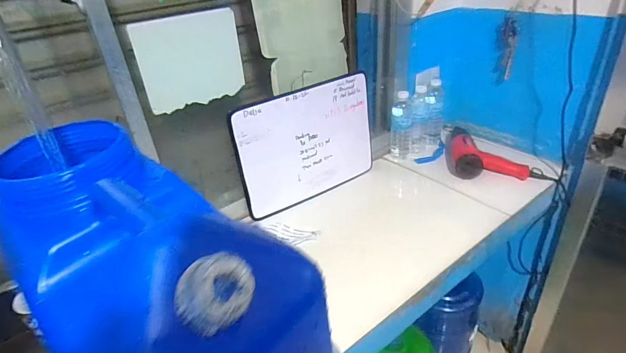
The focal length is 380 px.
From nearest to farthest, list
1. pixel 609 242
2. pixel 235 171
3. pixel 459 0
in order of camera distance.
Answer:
pixel 235 171
pixel 459 0
pixel 609 242

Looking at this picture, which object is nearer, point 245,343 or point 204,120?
point 245,343

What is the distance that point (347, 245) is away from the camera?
1.269 m

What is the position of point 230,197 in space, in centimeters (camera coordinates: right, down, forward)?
(-19.7, 5.1, 89.4)

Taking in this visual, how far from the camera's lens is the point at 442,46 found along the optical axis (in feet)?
3.764

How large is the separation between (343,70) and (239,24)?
0.331 meters

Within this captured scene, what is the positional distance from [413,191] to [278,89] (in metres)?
0.593

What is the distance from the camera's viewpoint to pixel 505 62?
1.020 metres

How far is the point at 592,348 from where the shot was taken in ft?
4.855

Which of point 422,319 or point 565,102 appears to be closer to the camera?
point 565,102

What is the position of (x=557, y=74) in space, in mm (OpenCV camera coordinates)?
(616, -257, 945)

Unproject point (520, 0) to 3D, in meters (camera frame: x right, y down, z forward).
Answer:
(0.528, -0.445, 0.953)

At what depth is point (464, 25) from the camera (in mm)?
1071

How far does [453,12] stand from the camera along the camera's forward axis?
1.069 meters

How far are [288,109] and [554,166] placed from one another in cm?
72.4

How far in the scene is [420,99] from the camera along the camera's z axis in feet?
3.572

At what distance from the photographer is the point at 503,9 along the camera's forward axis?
3.207ft

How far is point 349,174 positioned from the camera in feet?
3.485

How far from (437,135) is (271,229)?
63.1cm

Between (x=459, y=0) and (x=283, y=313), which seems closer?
(x=283, y=313)

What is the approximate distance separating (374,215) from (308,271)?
3.340 feet

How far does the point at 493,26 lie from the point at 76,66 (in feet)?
3.439

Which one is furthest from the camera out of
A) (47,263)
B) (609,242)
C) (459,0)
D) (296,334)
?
(609,242)
